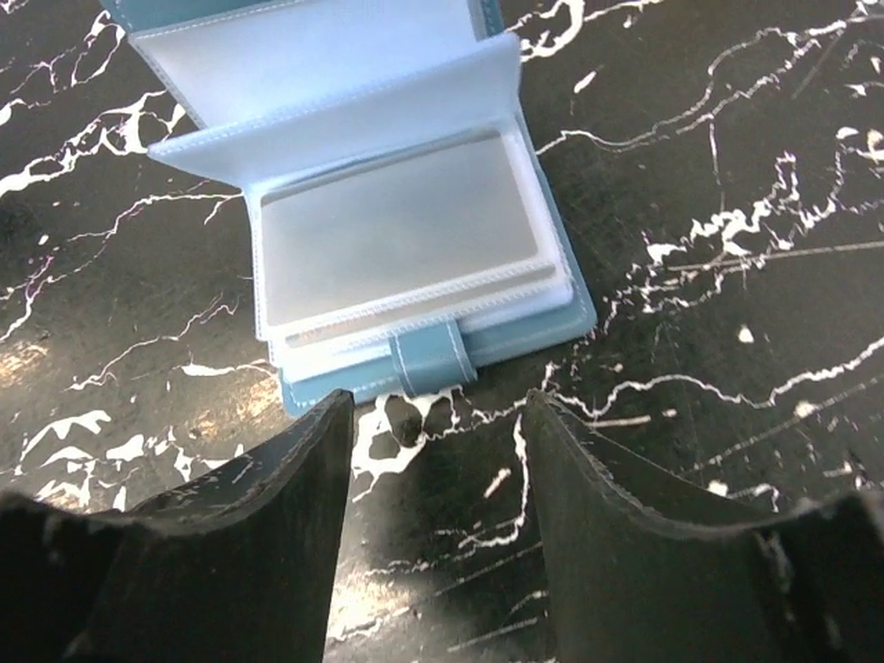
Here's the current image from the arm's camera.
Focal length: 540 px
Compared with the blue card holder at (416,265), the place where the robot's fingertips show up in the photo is lower.
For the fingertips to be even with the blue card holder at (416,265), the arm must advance 4.3 centimeters.
